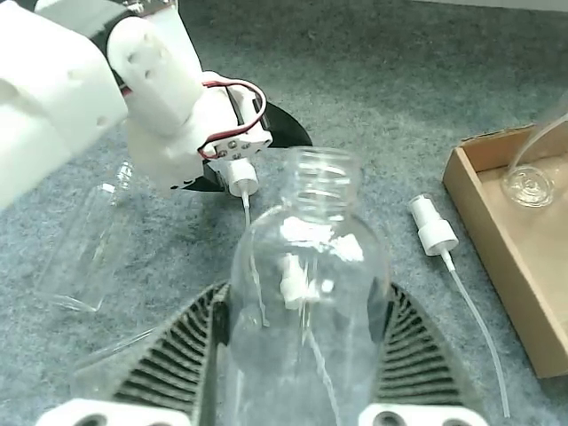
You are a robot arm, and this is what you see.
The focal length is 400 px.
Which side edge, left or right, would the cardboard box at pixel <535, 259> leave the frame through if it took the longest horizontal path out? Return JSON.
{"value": "left"}
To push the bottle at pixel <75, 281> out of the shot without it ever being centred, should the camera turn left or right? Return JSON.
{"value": "right"}
